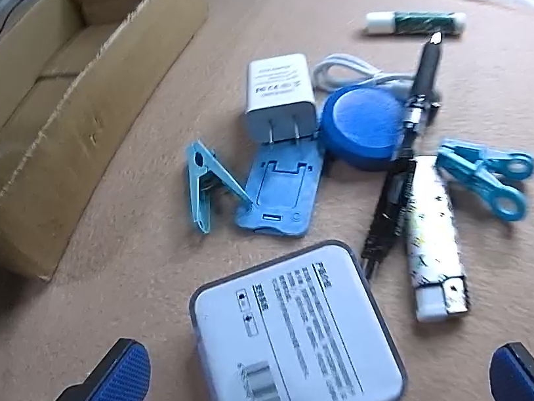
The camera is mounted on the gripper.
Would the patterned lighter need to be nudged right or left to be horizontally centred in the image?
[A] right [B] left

B

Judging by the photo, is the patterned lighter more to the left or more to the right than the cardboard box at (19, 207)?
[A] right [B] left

A

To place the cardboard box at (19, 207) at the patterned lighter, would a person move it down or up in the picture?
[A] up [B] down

B

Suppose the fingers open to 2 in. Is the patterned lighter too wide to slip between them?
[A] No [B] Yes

A

